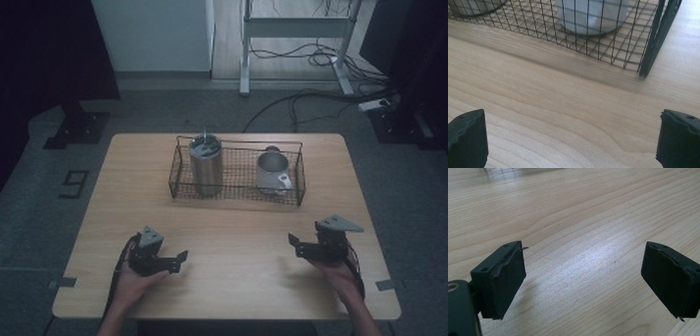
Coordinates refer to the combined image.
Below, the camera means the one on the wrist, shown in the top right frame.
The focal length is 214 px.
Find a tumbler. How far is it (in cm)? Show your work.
Location: (473, 0)
Opposite edges: (449, 4), (503, 4)
Size in the image = 503 − 449 = 54 px
Real size ≈ 7.5 cm
Distance from the camera = focal length × real size ÷ size in the image = 214 × 7.5 ÷ 54 = 29.7 cm
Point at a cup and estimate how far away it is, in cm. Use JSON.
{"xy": [591, 9], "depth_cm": 21.2}
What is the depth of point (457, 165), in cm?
7.1
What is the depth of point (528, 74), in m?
0.219
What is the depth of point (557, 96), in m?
0.197
